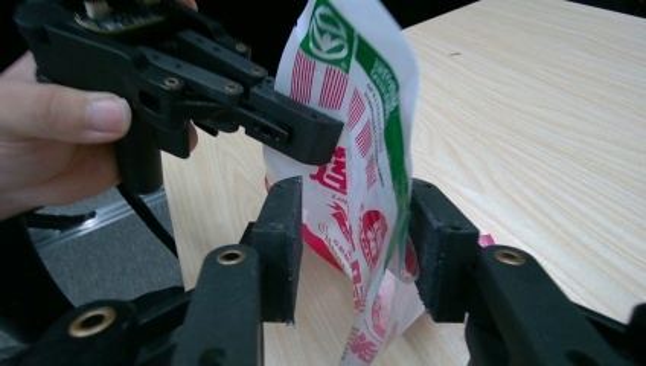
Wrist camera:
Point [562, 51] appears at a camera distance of 15.3 inches.
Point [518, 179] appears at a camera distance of 10.6 inches.
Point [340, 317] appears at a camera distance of 8.4 inches.
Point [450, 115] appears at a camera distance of 13.3 inches.
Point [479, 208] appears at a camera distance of 10.0 inches.
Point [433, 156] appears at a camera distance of 11.9 inches.
